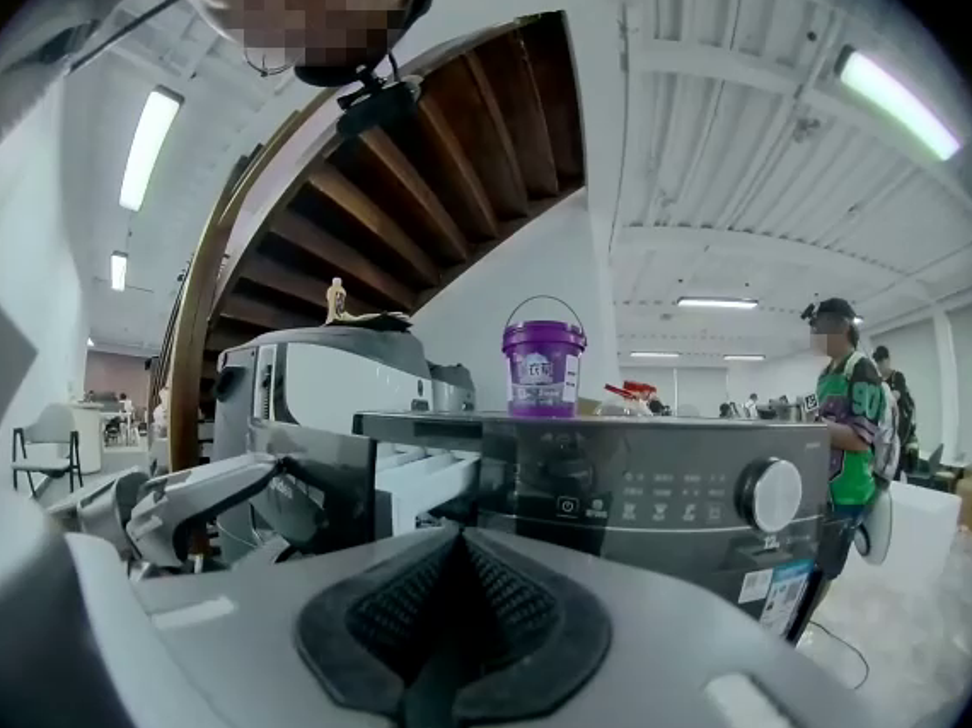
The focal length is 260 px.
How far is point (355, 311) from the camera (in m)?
1.672
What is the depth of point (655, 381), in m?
4.918
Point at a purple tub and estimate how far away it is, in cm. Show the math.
Position in the image: (541, 362)
Opposite edges: (506, 361), (579, 371)
Span in the image = √((579 − 506)² + (371 − 361)²) = 74 px
Actual span ≈ 13.6 cm
Depth = focal length × actual span ÷ span in the image = 260 × 13.6 ÷ 74 = 47.8 cm
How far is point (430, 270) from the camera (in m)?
1.714
